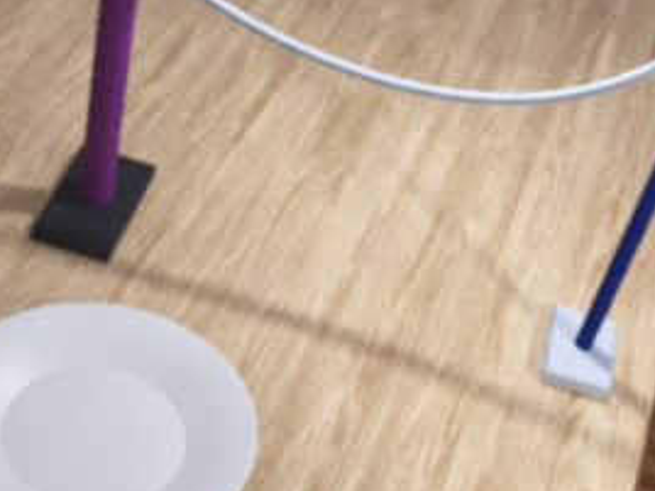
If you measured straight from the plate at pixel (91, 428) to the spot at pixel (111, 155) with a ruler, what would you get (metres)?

0.232 m.

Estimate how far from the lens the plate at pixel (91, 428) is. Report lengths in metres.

1.001 m.

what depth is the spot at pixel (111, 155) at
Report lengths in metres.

1.123 m.

